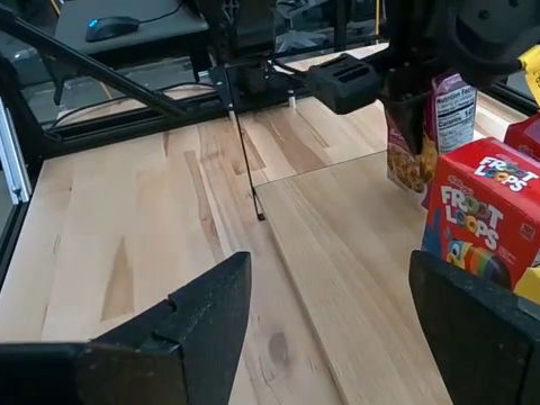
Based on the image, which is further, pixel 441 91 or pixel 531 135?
pixel 441 91

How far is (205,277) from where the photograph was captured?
0.286 ft

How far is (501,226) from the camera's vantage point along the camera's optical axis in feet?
0.584

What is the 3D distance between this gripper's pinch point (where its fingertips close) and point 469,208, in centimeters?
13.0

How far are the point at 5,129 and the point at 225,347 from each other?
2.038ft

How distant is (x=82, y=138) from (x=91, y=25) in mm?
465

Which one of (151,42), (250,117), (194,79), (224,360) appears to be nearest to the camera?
(224,360)

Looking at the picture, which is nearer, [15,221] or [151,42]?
[15,221]

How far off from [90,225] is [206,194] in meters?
0.147

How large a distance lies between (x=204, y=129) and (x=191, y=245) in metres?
0.273

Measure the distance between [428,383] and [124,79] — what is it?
0.593m

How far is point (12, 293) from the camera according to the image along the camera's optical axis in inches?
15.92

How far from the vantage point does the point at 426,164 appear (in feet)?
1.011

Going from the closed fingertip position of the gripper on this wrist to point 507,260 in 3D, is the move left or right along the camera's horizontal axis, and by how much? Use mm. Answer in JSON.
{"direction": "right", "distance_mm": 105}

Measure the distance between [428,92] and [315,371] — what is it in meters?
0.233

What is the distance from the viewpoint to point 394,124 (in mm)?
312

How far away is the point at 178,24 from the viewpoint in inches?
37.13

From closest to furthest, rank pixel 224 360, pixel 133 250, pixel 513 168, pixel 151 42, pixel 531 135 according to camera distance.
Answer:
pixel 224 360
pixel 513 168
pixel 531 135
pixel 133 250
pixel 151 42

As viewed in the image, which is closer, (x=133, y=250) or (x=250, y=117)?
(x=133, y=250)

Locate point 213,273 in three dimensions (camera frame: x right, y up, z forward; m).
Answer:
(-0.013, -0.017, 0.089)

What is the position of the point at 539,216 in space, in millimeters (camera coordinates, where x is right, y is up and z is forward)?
(124, -7, 157)

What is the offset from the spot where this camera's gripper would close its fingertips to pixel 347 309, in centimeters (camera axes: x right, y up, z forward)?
(4.0, -6.4, 17.0)

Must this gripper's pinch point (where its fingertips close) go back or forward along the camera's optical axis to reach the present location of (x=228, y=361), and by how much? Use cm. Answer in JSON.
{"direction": "back", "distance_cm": 2.4}

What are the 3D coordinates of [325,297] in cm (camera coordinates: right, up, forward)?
(4.5, -7.6, 28.9)

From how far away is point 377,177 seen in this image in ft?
1.286

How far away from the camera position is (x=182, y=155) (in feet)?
1.887

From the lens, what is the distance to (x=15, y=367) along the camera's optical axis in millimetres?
37
